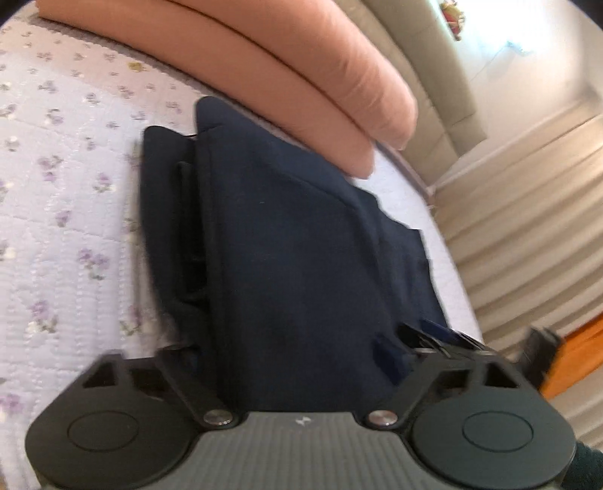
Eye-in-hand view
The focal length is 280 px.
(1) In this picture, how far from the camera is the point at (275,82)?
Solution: 10.7 inches
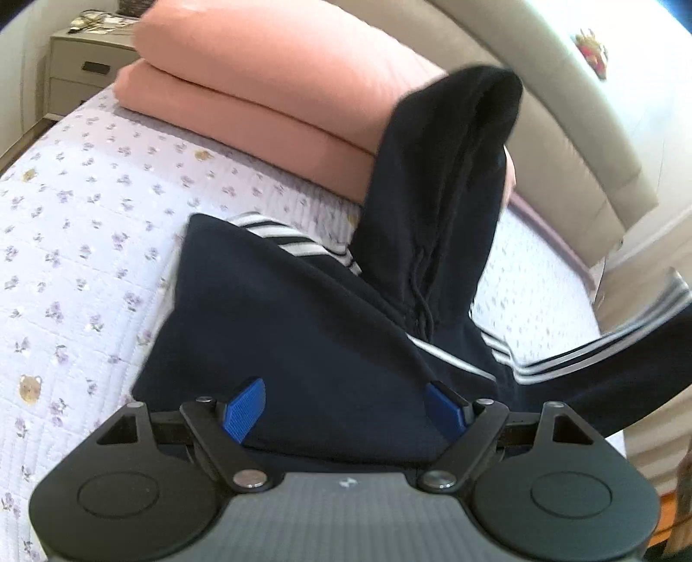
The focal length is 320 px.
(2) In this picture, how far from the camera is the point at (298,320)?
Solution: 10.9 inches
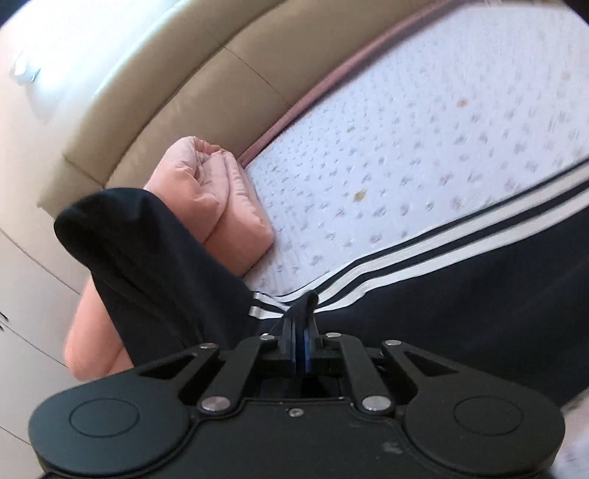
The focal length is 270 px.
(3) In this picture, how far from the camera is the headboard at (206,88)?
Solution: 26.7 inches
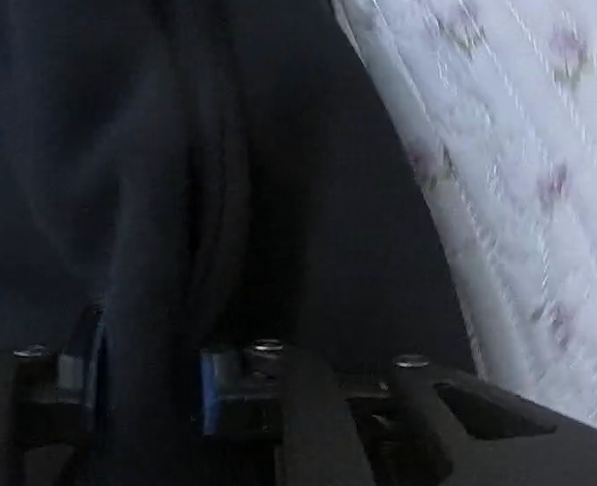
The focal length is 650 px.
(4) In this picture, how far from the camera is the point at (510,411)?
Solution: 3.3 inches
